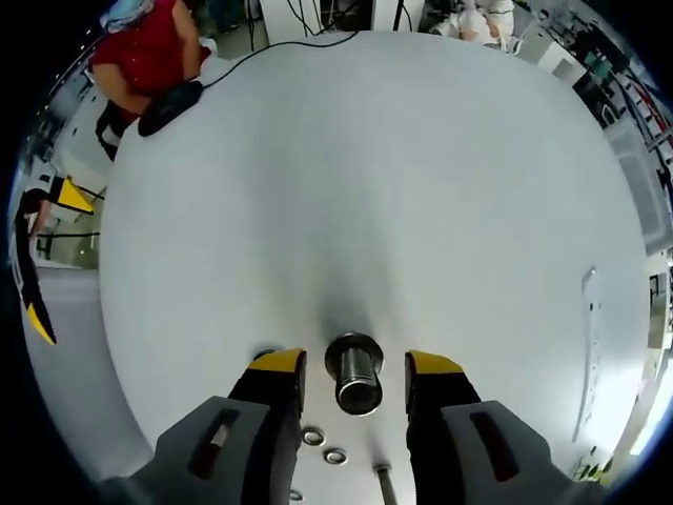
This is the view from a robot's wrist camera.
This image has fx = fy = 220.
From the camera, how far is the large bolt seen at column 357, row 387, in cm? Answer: 7.6
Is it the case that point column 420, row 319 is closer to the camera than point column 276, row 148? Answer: yep
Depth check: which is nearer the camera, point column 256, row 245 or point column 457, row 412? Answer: point column 457, row 412
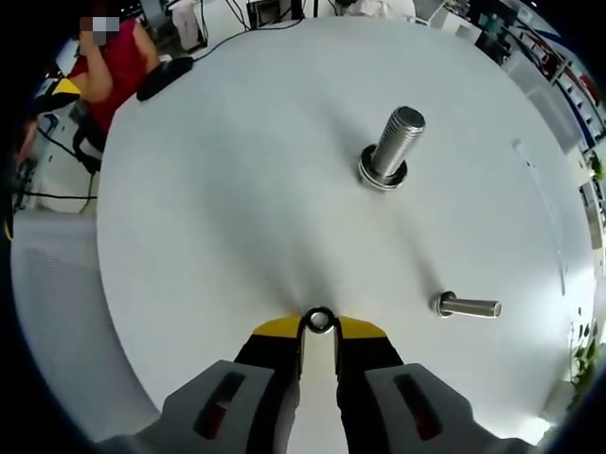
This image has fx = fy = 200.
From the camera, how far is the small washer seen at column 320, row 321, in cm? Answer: 12.3
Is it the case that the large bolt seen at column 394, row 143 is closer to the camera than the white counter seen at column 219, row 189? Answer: yep
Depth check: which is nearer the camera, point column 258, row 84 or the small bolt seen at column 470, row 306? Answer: small bolt seen at column 470, row 306
